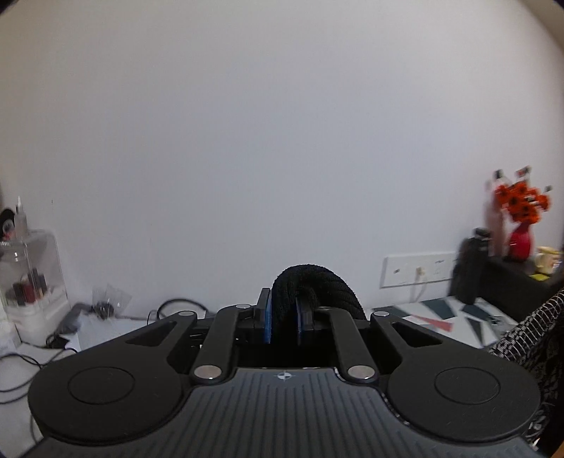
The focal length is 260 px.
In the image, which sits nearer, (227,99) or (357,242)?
(227,99)

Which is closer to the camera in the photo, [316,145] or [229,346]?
[229,346]

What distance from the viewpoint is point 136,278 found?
24.39 inches

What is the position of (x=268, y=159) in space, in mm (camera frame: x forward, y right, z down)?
(592, -36, -174)

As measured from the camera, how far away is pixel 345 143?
0.607 metres

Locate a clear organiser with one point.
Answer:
(30, 271)

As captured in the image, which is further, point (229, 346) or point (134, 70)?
point (134, 70)

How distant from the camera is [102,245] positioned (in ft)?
1.889

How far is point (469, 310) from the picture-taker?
66.7cm

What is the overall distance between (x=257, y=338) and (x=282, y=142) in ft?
1.808

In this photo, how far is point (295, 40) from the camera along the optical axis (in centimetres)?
51.6

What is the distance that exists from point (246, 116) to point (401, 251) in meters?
0.557

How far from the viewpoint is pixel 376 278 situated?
0.720m

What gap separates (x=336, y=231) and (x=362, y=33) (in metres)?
0.555

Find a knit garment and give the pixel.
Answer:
[316,285]

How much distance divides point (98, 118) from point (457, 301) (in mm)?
1182

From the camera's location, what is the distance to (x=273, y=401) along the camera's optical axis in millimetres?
51

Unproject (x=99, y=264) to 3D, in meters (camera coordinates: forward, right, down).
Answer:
(0.584, -0.501, 0.081)

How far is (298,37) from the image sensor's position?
514 millimetres
